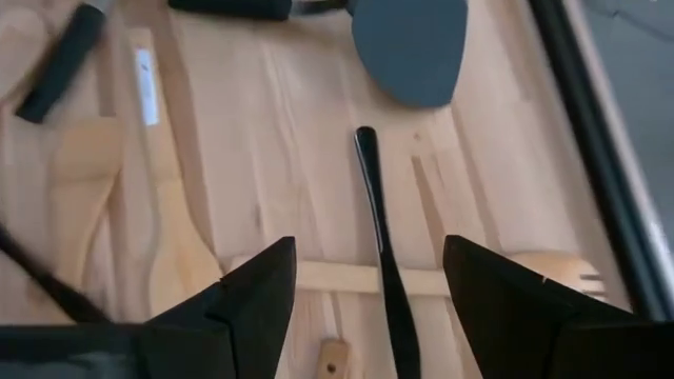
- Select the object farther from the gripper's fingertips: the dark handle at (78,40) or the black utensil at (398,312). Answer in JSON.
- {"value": "dark handle"}
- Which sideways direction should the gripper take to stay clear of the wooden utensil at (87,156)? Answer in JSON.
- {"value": "right"}
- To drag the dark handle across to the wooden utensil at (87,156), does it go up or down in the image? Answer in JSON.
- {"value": "down"}
